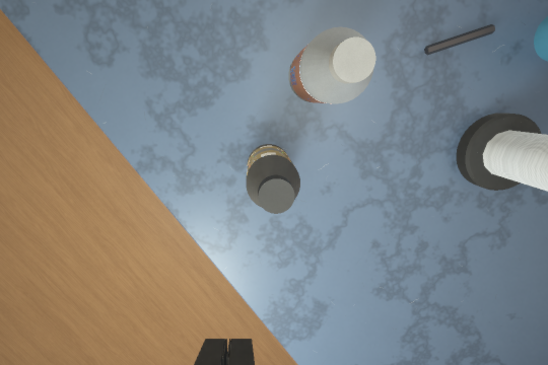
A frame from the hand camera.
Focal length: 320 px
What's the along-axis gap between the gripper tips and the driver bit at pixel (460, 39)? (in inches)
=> 8.5
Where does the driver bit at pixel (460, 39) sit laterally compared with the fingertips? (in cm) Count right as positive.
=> 23.3
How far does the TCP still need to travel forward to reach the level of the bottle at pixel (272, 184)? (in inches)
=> 5.1
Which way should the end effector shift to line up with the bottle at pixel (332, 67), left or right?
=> right
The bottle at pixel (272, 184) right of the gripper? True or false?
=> true
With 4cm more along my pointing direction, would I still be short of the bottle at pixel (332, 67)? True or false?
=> true
